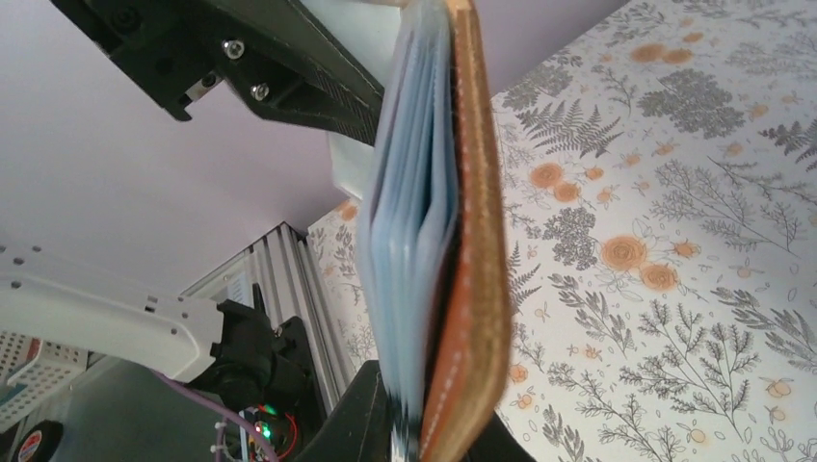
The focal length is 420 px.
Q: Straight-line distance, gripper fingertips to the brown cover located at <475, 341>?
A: 3.5 centimetres away.
